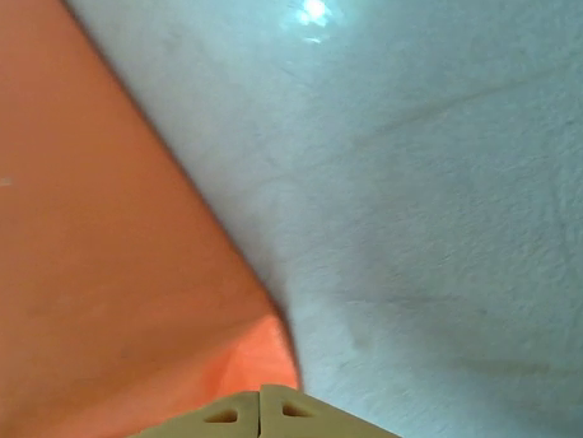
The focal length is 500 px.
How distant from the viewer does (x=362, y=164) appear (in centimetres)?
9.6

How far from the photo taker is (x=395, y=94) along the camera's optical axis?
86 mm

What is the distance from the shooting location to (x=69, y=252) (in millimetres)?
112

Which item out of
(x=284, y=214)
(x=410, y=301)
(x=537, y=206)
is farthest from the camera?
(x=284, y=214)

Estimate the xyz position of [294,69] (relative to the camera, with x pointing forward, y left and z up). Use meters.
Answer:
(0.102, -0.001, 0.030)

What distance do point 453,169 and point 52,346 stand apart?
83 mm

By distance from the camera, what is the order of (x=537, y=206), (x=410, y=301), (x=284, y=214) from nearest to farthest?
1. (x=537, y=206)
2. (x=410, y=301)
3. (x=284, y=214)

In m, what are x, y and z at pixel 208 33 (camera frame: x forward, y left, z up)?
(0.121, 0.020, 0.045)

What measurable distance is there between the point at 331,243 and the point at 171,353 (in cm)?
4.3

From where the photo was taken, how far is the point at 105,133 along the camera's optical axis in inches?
5.48

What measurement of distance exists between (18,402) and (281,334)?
0.062 m

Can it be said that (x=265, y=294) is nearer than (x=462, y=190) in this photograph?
No

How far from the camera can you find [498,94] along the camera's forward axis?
0.073m

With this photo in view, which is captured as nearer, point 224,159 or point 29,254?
point 29,254

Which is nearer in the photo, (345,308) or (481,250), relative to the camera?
(481,250)

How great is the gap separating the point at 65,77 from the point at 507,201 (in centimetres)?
12.8

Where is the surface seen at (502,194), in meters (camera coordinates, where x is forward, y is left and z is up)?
(0.077, -0.031, 0.004)

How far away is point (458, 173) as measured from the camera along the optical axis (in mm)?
81

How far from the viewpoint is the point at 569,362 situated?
2.99 inches

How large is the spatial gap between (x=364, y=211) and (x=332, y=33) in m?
0.034

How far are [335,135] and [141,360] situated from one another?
2.47 inches

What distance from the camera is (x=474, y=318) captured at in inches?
3.40

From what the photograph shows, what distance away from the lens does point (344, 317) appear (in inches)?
4.40
